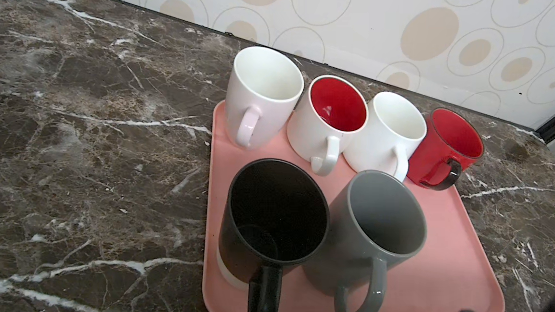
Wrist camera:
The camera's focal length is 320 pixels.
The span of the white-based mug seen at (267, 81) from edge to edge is 7.3 cm.
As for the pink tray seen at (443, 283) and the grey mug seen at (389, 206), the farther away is the pink tray.
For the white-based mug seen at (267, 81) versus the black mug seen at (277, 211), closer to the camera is the black mug.
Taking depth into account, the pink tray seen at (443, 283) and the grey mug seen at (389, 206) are 16.3 cm apart.
